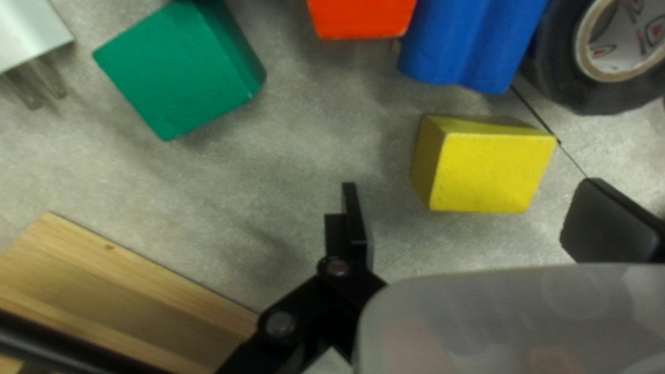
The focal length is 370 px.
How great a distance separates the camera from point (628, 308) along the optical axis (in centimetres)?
7.2

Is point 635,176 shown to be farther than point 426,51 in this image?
Yes

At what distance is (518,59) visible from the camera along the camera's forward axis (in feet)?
0.365

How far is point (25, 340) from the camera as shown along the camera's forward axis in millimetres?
119

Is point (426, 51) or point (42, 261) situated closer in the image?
point (426, 51)

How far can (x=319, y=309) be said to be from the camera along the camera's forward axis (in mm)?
100

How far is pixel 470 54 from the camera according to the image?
4.32 inches

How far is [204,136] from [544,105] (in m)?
0.145

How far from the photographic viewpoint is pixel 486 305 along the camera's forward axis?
0.244 feet

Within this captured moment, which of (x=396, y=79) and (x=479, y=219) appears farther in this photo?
(x=479, y=219)

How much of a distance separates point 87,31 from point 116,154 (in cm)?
5.4

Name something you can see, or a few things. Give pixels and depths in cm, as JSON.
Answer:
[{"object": "yellow block", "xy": [492, 169], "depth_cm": 13.7}, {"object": "green block", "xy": [177, 69], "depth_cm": 12.0}]

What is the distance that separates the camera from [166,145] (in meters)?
0.168

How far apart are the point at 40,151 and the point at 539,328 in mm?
204

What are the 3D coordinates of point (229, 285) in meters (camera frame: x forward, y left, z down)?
(0.221, 0.059, 0.057)

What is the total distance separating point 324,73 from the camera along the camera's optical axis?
148 mm

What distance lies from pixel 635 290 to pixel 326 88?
0.116 m

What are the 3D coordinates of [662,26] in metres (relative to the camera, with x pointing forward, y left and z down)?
(0.111, -0.100, -0.049)
